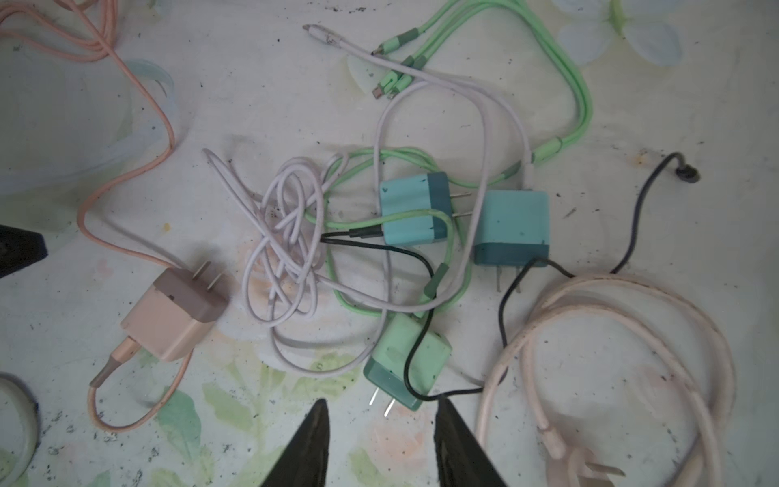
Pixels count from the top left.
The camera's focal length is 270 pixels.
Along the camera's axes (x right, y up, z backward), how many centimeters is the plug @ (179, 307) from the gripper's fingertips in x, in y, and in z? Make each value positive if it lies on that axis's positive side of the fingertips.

-13.2, 2.0, -8.5

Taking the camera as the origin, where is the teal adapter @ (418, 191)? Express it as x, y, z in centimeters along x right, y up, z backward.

2.3, 3.9, -17.4

